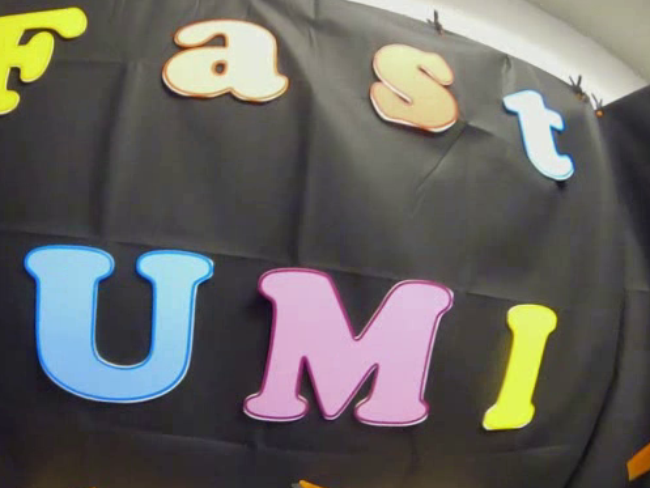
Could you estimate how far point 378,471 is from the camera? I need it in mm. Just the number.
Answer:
729
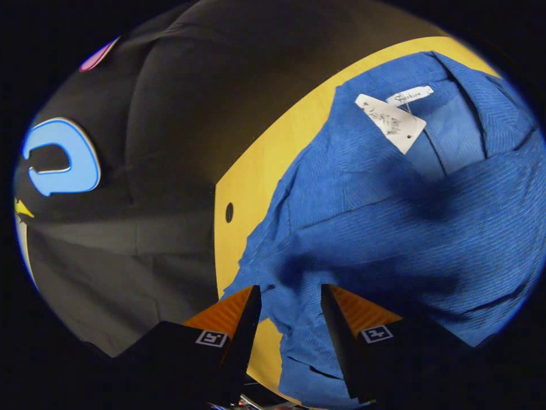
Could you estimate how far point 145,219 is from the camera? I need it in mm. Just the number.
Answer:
539
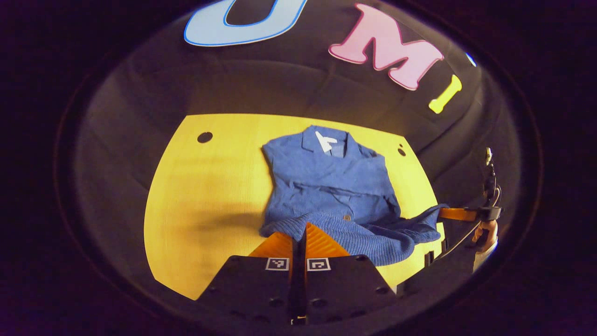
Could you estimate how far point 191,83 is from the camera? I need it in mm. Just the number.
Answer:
299
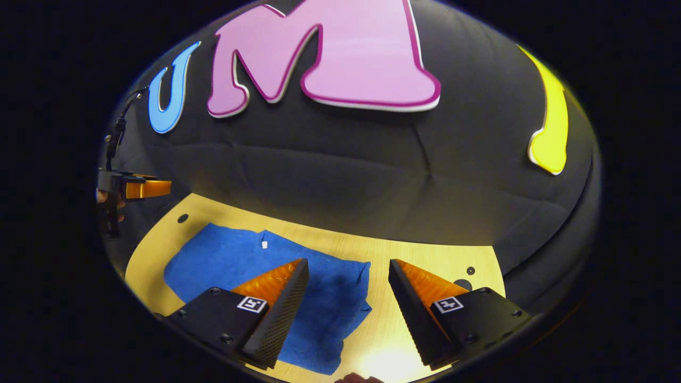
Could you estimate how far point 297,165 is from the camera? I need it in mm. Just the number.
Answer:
260
